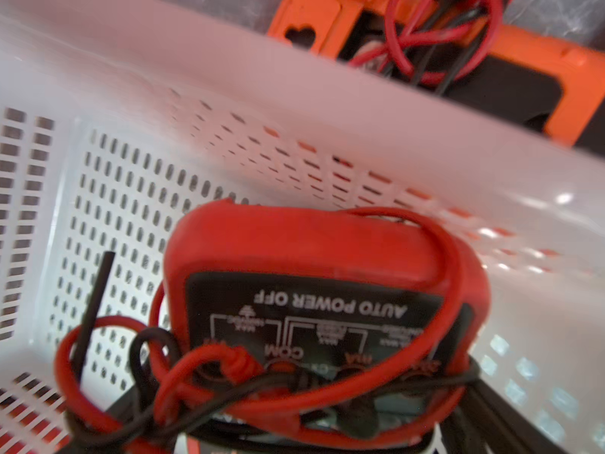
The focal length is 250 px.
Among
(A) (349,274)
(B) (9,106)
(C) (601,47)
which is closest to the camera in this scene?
(A) (349,274)

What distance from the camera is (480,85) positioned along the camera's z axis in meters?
0.091

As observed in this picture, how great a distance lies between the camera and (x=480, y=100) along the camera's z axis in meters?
0.091

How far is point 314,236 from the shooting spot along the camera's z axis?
0.062m

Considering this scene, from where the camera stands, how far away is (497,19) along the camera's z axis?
8.2 cm

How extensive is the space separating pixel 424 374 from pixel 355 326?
0.083 ft

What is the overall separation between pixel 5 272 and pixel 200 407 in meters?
0.218

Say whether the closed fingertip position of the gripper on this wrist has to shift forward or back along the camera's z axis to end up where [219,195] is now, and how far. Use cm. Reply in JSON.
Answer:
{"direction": "forward", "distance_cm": 7.1}

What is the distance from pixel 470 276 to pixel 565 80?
79 mm

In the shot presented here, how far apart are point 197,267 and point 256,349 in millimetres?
25

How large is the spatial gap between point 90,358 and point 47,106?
173mm

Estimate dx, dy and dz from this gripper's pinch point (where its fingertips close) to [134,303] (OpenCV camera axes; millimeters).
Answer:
(-127, 4, 97)

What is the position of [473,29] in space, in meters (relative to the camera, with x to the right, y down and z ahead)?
(0.061, -0.065, 0.088)

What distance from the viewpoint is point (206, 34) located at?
0.052m

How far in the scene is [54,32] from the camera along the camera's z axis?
63 millimetres

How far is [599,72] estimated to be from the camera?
0.081m

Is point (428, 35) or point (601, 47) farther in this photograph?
point (601, 47)

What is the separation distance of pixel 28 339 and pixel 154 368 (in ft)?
0.767

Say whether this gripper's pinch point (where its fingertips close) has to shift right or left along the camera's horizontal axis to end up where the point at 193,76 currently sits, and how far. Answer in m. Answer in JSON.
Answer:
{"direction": "left", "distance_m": 0.026}

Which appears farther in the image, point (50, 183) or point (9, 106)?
point (50, 183)

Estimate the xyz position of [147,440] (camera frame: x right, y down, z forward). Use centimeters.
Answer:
(-3.9, 5.0, 6.6)

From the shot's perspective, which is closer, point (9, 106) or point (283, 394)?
point (283, 394)

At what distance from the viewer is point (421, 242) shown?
6.3cm

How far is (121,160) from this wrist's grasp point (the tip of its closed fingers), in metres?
0.179

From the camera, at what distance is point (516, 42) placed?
8.8 cm

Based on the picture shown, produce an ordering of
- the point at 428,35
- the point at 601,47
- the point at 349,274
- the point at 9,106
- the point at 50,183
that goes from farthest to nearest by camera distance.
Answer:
1. the point at 50,183
2. the point at 9,106
3. the point at 601,47
4. the point at 428,35
5. the point at 349,274

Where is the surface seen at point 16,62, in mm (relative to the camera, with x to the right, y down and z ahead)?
(-141, -75, 126)
